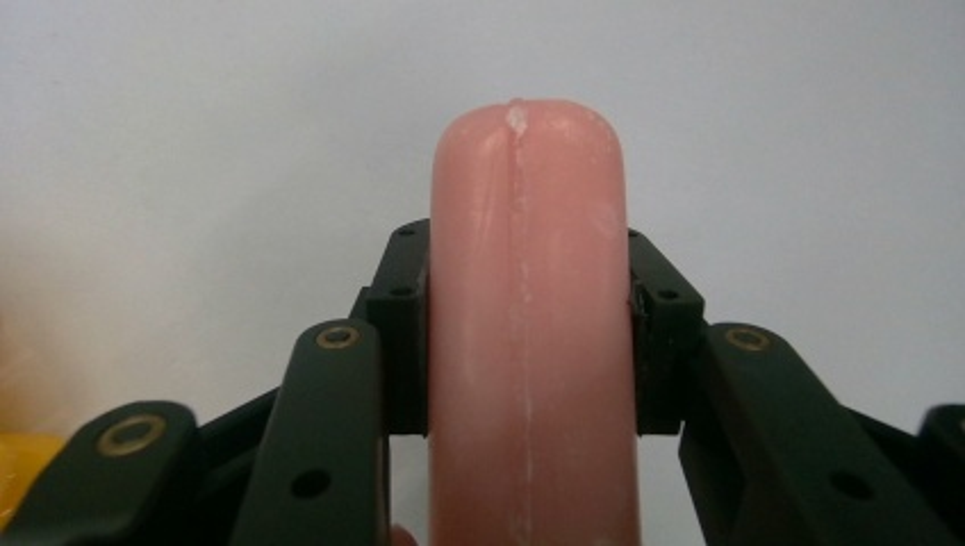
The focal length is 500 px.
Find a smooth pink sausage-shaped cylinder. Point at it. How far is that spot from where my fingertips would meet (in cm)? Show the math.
Where the fingertips would meet: pixel (504, 251), depth ~ 10.8 cm
Smooth pink sausage-shaped cylinder: pixel (531, 353), depth ~ 7.4 cm
Forward = object depth - fingertip depth = 7.4 - 10.8 = -3.4 cm
Right of the fingertips ~ 0.3 cm
Down from the fingertips ~ 1.7 cm
Distance = sqrt(forward**2 + right**2 + down**2) = sqrt((-3.4)**2 + 0.3**2 + 1.7**2) = 3.8 cm
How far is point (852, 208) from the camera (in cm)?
19.1
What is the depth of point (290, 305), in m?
0.169
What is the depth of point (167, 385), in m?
0.159
